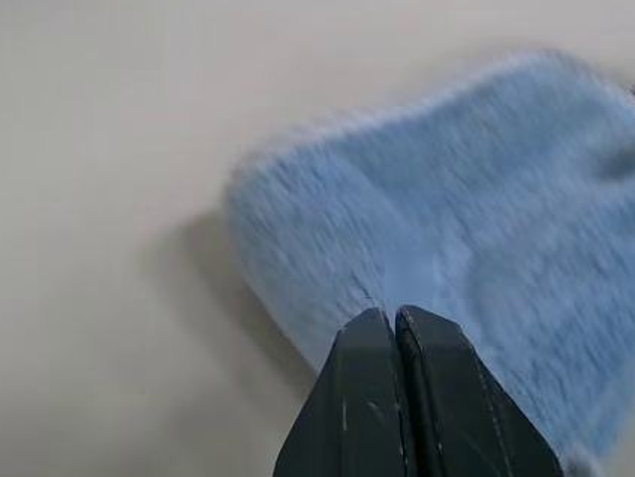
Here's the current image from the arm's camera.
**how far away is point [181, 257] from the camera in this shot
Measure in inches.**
7.5

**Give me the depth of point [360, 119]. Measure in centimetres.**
18.5

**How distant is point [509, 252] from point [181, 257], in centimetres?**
10.1

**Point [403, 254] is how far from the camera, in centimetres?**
16.0

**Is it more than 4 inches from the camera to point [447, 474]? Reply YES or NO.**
NO

